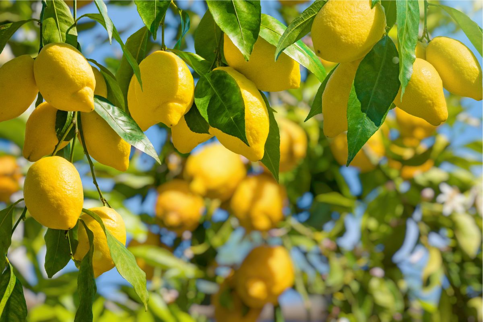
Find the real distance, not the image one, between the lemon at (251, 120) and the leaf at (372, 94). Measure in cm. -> Roughly 11.8 cm in a straight line.
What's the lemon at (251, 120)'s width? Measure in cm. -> 5.5 cm or so.
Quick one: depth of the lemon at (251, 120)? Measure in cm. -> It's 76.0 cm away.
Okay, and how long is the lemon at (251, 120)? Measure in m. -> About 0.082 m.
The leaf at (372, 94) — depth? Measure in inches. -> 28.1 in or so.
